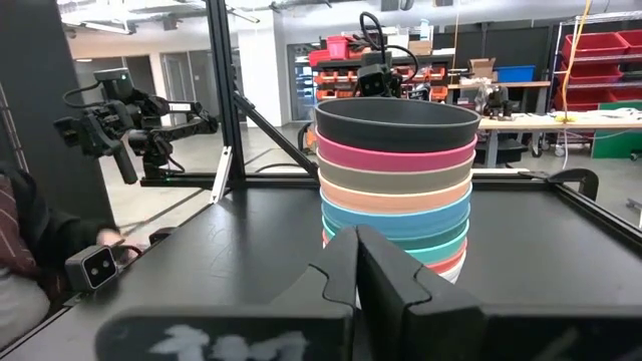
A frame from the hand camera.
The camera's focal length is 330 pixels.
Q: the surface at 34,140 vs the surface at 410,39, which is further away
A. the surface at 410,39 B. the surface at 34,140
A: A. the surface at 410,39
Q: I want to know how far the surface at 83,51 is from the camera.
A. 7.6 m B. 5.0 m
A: B. 5.0 m
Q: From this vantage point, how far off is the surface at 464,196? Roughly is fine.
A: 0.3 m
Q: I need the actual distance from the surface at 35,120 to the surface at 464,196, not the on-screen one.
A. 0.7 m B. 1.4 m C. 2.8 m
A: C. 2.8 m
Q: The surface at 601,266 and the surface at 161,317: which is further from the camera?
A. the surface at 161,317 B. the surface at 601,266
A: B. the surface at 601,266
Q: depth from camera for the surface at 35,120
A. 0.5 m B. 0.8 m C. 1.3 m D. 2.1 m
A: D. 2.1 m
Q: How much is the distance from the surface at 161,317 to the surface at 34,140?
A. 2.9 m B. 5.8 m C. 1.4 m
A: A. 2.9 m
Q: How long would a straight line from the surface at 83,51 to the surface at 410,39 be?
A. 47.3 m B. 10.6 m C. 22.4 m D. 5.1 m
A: D. 5.1 m
